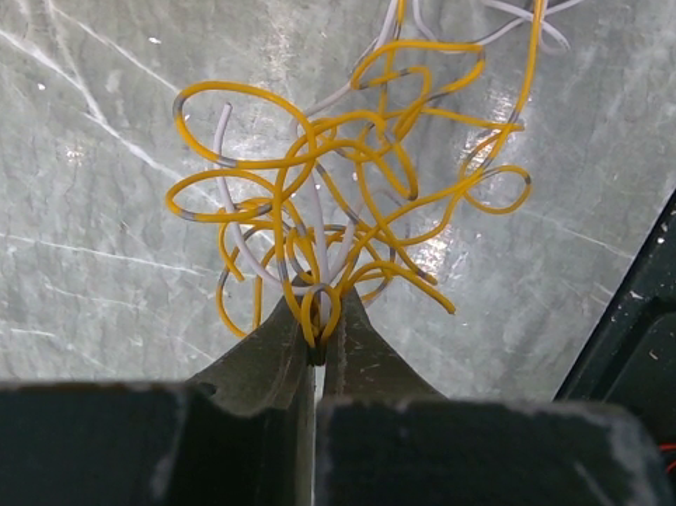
Can you tell how far the point at (x=638, y=237) is from the camera in cm? Use a full sentence.
=> The estimated depth of the point at (x=638, y=237) from the camera is 21.3 centimetres.
is the point at (x=84, y=28) behind the point at (x=260, y=387) depth-wise
(Y/N)
=> Y
am i right that the point at (x=42, y=323) is further from camera than the point at (x=655, y=175)
(Y/N)
=> Y
Determine whether the point at (x=529, y=160) or the point at (x=10, y=236) is closer to the camera. Use a full sentence.
=> Looking at the point at (x=529, y=160) and the point at (x=10, y=236), what sits nearer the lens is the point at (x=529, y=160).
Determine the distance from the point at (x=10, y=236) to the point at (x=84, y=28). Measure in cm. Use a full sentence.
=> The point at (x=10, y=236) and the point at (x=84, y=28) sit about 9.7 centimetres from each other.
